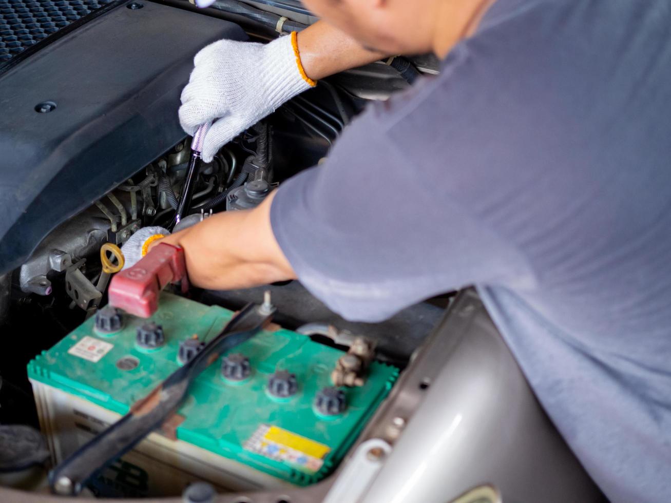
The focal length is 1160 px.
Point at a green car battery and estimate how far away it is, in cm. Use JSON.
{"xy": [221, 408], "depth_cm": 87.5}
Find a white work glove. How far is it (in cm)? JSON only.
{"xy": [238, 87], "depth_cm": 118.3}
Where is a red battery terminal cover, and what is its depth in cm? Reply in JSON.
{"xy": [148, 280], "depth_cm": 93.1}
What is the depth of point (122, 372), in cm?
90.3
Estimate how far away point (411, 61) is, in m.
1.259
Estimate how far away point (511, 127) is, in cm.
73.6
